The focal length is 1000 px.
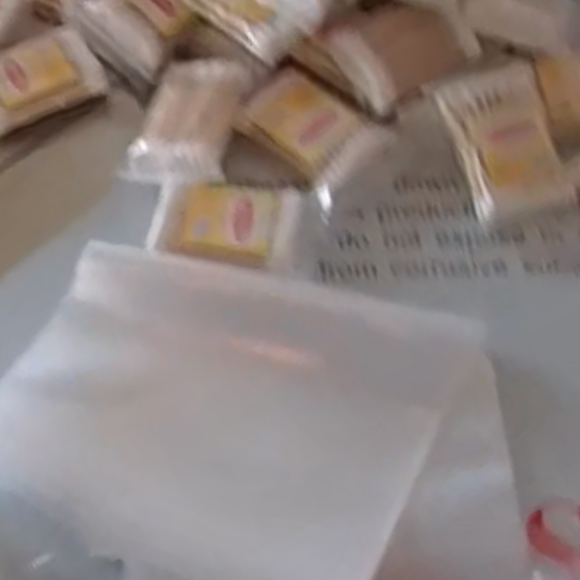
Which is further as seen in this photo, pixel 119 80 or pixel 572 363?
pixel 119 80

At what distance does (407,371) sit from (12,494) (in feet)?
0.638

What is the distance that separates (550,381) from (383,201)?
0.133 m

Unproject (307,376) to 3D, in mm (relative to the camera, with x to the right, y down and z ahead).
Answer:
(8, 41, 474)

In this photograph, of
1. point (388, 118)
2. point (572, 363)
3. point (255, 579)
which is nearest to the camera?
point (255, 579)

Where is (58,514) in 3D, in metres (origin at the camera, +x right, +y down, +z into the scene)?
(-0.103, 0.100, 0.437)

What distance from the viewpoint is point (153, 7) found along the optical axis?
0.566 m

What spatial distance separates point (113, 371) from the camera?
47.5 cm

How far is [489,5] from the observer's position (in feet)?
1.903

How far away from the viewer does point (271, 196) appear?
0.530 metres

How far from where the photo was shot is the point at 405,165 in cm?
56.7

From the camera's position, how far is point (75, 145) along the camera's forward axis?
0.575 metres

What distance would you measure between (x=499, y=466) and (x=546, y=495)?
0.97 inches

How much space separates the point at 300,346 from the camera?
1.574ft

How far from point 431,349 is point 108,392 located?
0.521 ft

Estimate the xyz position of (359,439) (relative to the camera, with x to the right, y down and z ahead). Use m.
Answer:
(0.032, 0.069, 0.460)

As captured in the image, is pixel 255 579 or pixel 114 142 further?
pixel 114 142

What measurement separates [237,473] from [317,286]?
10.3cm

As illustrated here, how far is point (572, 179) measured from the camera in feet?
1.812

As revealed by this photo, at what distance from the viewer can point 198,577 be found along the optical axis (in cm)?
42.1

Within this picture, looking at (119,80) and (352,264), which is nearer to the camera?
(352,264)

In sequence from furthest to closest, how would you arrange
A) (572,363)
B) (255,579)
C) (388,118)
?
(388,118) > (572,363) > (255,579)

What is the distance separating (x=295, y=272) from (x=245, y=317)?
3.4 cm
